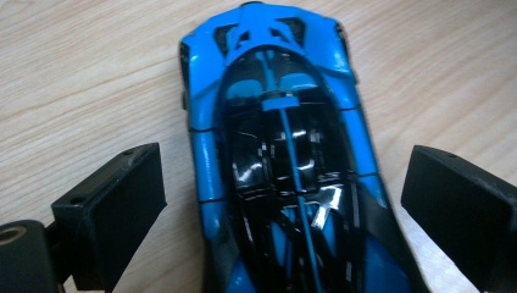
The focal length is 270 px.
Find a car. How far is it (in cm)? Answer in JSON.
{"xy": [303, 235], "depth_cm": 6.9}
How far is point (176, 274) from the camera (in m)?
0.101
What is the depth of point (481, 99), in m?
0.123
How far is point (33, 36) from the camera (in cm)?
13.4
